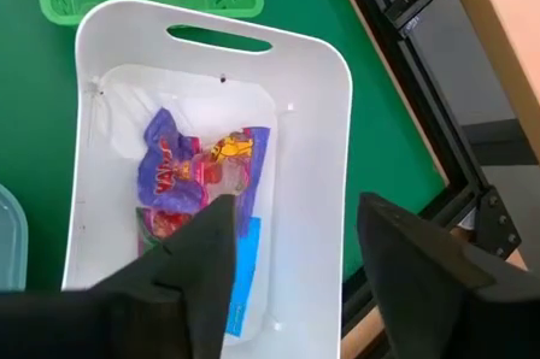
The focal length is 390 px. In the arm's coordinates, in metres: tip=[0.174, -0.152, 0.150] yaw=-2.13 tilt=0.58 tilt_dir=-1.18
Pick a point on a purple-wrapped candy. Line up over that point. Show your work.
Purple-wrapped candy: at (201, 171)
Going straight down, the gripper lands at: (189, 204)
Error right in the picture ~ 0.002 m
Error up in the picture ~ 0.020 m
Picture right, in the arm's axes = (cos(yaw), sin(yaw)) = (cos(-2.13), sin(-2.13)) = (-0.531, -0.848)
Picture up, in the arm's axes = (-sin(yaw), cos(yaw)) = (0.848, -0.531)
Move = error right * picture right + error up * picture up = 0.002 * (-0.531, -0.848) + 0.020 * (0.848, -0.531) = (0.016, -0.012) m
Target = tip + move = (0.174, -0.152) + (0.016, -0.012) = (0.190, -0.164) m
Distance to move = sqrt(0.016**2 + (-0.012)**2) = 0.02000 m
Lined up before moving (within 0.02 m)? 0.02000 >= 0.02, so no
